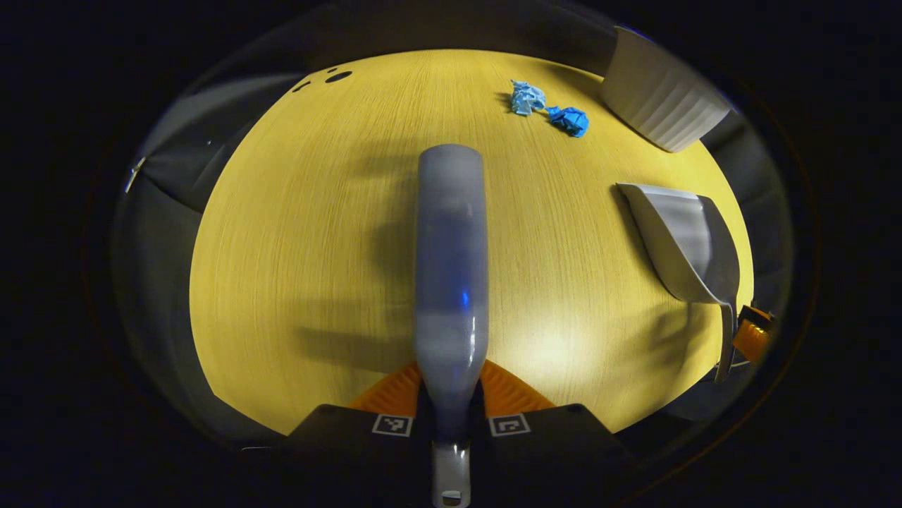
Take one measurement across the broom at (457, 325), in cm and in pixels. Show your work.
Physical span ≈ 3.6 cm
Opposite edges: (414, 325), (487, 325)
Span in pixels = 487 − 414 = 73 px
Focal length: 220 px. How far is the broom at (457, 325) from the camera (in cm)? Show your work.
Depth = focal length × physical span ÷ span in pixels = 220 × 3.6 ÷ 73 = 10.8 cm
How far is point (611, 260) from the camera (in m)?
0.160
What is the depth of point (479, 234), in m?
0.116
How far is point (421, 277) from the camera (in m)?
0.110
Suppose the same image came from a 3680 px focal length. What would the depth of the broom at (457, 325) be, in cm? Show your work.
Depth = focal length × physical span ÷ span in pixels = 3680 × 3.6 ÷ 73 = 181.5 cm
